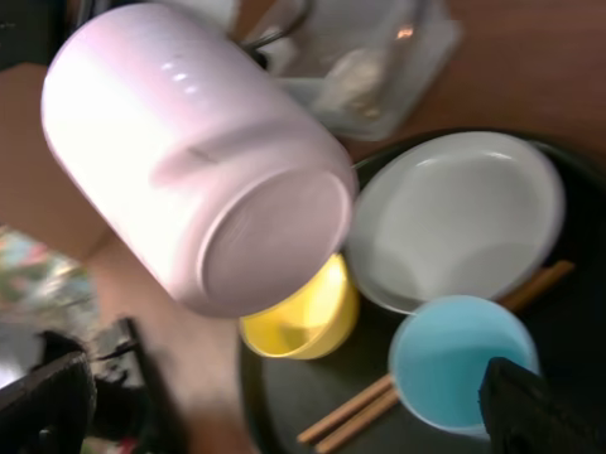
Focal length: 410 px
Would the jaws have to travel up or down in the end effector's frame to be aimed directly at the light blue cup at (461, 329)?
down
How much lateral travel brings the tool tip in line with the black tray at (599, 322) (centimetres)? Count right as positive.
+20.3
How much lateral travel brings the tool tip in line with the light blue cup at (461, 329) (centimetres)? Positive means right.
+11.1
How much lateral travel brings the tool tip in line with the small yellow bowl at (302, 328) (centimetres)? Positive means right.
+1.6
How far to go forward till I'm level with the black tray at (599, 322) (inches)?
5.7
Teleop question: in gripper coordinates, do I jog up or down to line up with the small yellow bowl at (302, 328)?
down
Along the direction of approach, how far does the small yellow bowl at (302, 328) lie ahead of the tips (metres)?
0.269
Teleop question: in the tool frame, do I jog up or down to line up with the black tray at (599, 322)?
down
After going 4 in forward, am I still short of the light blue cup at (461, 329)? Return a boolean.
true
